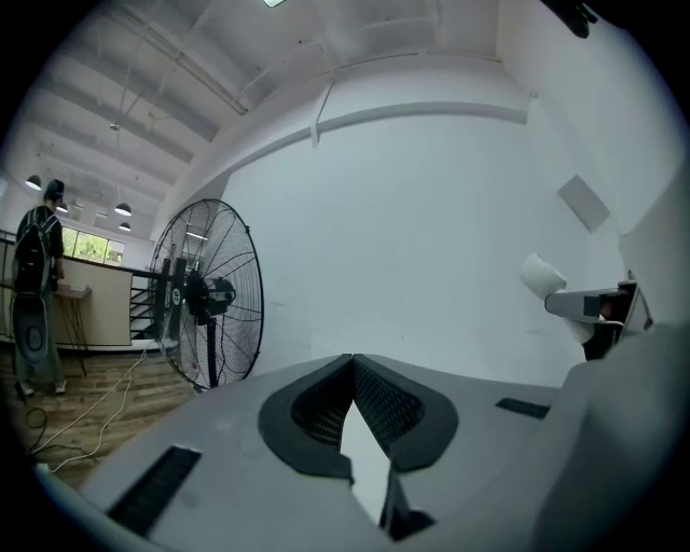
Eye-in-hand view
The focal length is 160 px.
what's the real distance the fan located at <205, 295> to the point at <470, 220>
100.1 cm
Depth of the point at <391, 341> from the viewer?
50.4 cm
Please report the distance between the lens and the point at <370, 315>.
54.6 cm
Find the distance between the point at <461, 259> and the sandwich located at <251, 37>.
This photo doesn't show any sandwich.
